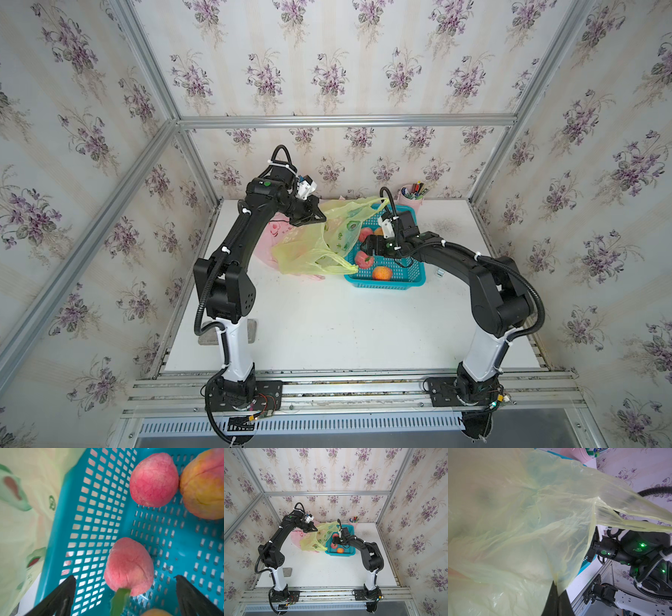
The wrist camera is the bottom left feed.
**How much jaw opening does the pink peach @ (128, 566) require?**
Approximately 5.8cm.

**Need depth of the basket @ (102, 507) from the camera.**
Approximately 15.4cm.

**Report the depth value at the pink peach @ (128, 566).**
Approximately 12.4cm.

